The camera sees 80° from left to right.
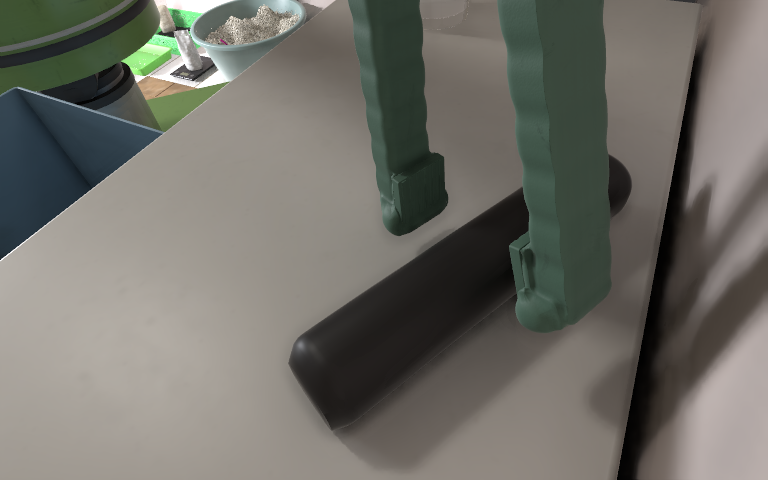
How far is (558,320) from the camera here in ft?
0.608

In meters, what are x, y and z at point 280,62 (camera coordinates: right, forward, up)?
(-0.104, 0.461, 0.179)

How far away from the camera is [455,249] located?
0.229m

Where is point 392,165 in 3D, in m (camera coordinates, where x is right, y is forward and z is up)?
(0.004, 0.241, 0.039)

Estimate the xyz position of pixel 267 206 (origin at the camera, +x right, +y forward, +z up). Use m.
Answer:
(-0.083, 0.325, 0.024)

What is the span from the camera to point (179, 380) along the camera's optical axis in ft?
0.796

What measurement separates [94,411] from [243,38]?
7.030 ft

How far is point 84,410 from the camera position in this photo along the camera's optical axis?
23.6 cm

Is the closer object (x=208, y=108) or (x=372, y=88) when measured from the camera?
(x=372, y=88)

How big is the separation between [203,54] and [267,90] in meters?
2.293

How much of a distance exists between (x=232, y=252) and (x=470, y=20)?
36.4 cm

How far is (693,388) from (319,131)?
11.96 inches

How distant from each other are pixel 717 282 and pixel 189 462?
24.8cm

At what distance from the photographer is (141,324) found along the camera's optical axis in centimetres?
26.8

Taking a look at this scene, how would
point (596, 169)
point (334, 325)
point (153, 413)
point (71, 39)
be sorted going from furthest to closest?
point (71, 39) → point (153, 413) → point (334, 325) → point (596, 169)

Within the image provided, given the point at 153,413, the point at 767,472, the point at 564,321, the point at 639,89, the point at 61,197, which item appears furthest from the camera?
the point at 61,197

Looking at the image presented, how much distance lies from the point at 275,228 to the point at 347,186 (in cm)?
6.1

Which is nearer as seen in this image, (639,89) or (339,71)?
(639,89)

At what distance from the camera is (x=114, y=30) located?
68.0cm

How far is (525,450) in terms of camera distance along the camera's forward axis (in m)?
0.208

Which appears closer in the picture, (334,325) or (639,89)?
(334,325)

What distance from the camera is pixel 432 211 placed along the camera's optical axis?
0.267 meters

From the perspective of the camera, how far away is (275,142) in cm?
37.4
